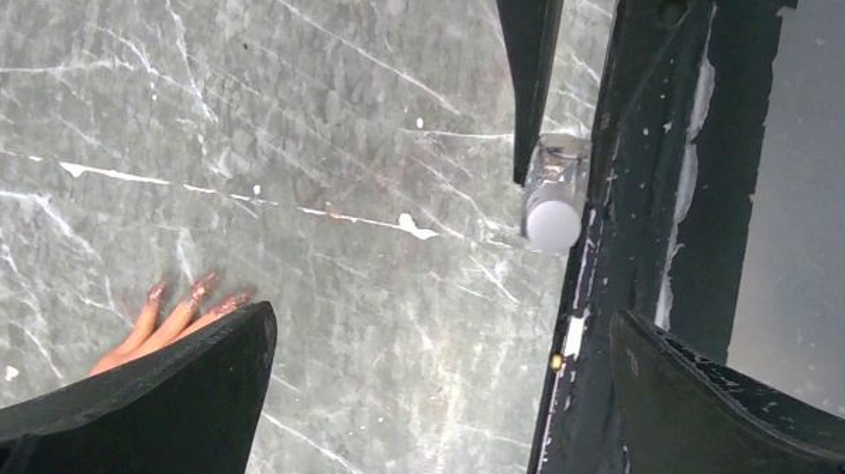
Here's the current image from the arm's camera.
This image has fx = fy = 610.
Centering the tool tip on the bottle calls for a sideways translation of 4cm to the right.
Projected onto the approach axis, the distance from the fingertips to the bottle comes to 7cm.
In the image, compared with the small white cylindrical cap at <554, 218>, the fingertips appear lower.
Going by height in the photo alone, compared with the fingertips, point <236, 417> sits lower.
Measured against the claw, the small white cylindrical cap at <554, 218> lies right.
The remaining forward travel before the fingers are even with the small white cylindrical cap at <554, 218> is 4cm.
